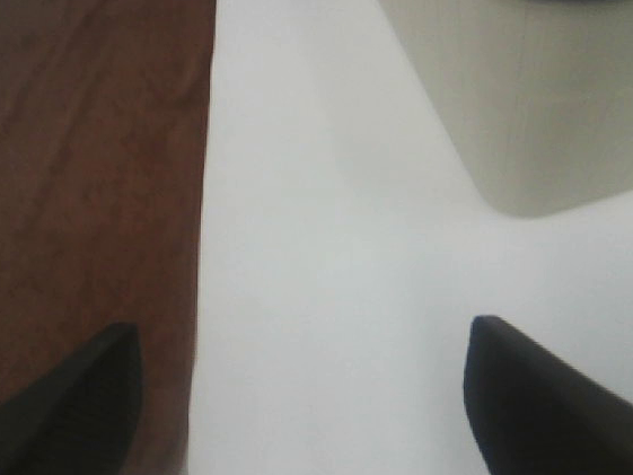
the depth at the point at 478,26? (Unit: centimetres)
27.3 cm or so.
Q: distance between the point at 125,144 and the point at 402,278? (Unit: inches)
approx 9.7 in
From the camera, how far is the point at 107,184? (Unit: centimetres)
Maybe 43.3 cm.
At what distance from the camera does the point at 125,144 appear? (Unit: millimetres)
Estimated at 450 mm.
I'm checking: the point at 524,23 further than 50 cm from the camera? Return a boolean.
False
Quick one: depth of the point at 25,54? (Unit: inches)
Around 20.4 in.
